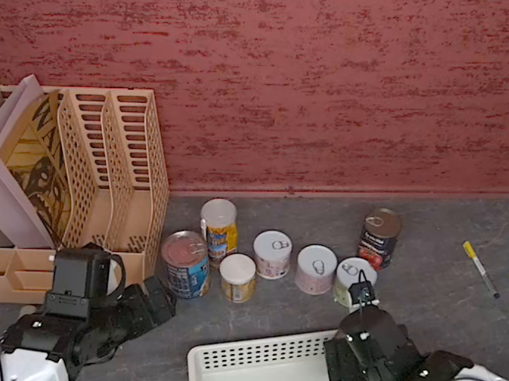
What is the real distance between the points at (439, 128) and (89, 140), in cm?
72.9
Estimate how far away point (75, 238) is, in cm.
110.0
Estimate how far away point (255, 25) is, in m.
0.942
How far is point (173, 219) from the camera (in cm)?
118.8
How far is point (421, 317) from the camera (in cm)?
104.1
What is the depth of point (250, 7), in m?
0.923
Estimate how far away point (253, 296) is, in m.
1.052
